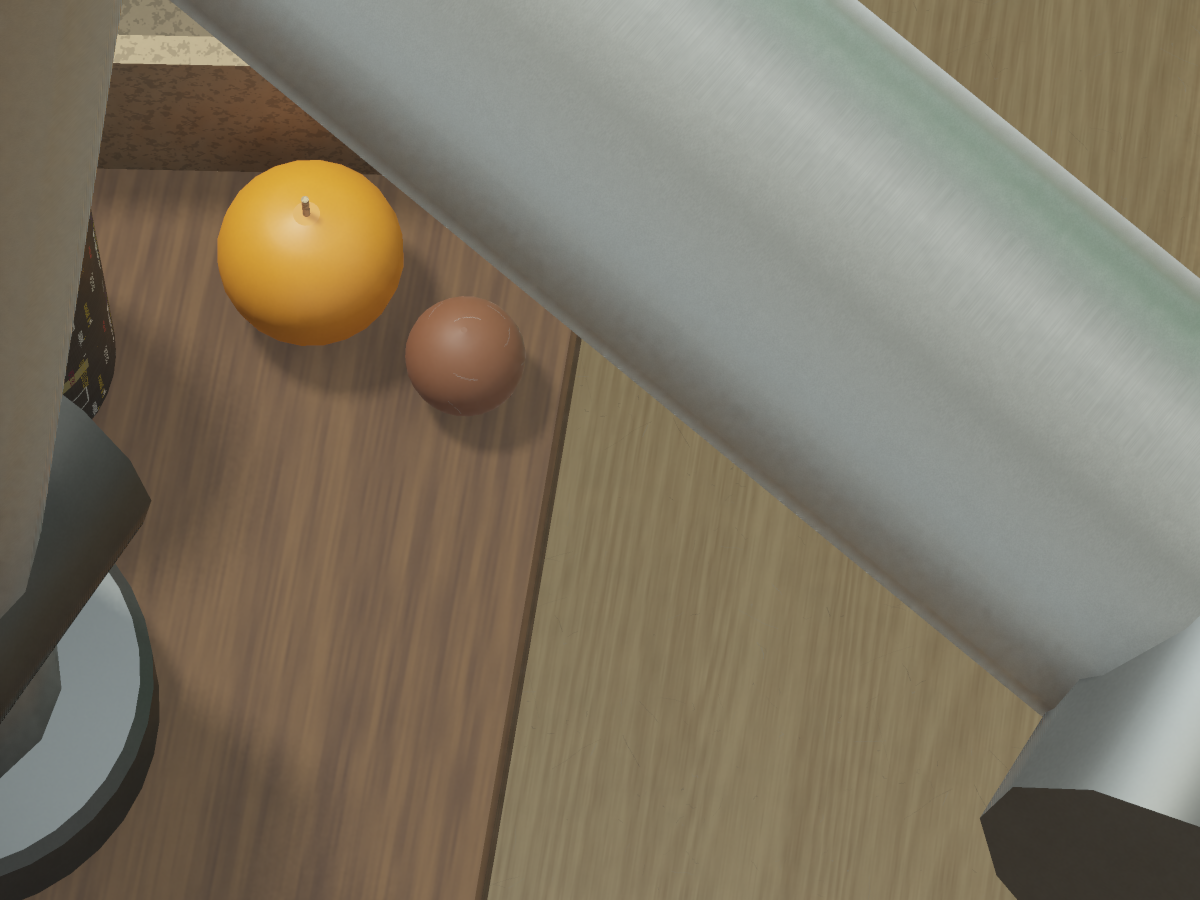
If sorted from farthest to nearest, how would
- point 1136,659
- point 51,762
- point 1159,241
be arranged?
point 1159,241 → point 51,762 → point 1136,659

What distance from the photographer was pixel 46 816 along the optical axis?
1633mm

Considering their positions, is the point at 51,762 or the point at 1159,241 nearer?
the point at 51,762

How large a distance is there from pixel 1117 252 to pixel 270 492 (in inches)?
31.35

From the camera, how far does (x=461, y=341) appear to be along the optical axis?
169.7 cm

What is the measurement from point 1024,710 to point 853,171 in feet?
4.647

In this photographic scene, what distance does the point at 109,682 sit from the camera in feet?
5.420

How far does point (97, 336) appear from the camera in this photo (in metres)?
1.688

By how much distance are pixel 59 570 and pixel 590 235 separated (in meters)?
0.626

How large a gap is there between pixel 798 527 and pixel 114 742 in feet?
2.533

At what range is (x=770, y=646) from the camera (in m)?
2.349

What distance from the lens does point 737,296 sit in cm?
94.0

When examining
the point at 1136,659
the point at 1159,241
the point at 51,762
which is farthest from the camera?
the point at 1159,241

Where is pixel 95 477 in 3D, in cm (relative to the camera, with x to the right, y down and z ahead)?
(-15.1, 0.8, 155.0)

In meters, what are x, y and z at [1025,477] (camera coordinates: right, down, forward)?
(0.076, 0.005, 0.933)

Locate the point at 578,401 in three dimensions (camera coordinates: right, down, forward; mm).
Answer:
(-10, -22, 2400)

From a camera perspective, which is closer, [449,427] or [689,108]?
[689,108]

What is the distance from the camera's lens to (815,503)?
958 millimetres

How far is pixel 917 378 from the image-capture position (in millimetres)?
934

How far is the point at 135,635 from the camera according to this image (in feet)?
5.442

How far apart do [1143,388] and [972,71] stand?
1548 mm

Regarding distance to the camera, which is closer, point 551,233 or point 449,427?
point 551,233

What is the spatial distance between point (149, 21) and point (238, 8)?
0.834 m
